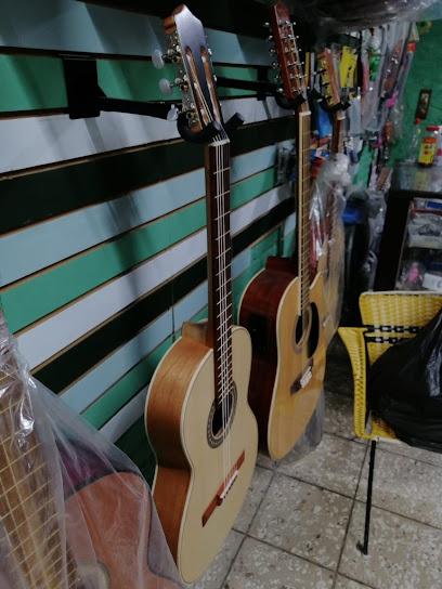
Query: What's the range from the camera to the classical guitar located at (202, 352)? A rough figure will do.
Result: 1.09 m
Query: Figure out whether the spot at (20, 192) or the guitar bridge located at (223, 488) is nearer the camera.
Result: the spot at (20, 192)
Query: In this photo, does the bottle on shelf located at (414, 143) lie less than 1.6 m from the point the shot was taken from? Answer yes or no.
Result: no
Query: Find the distance between the spot at (41, 230) and the classical guitar located at (202, 352). A rough figure will do.
Result: 0.33 m
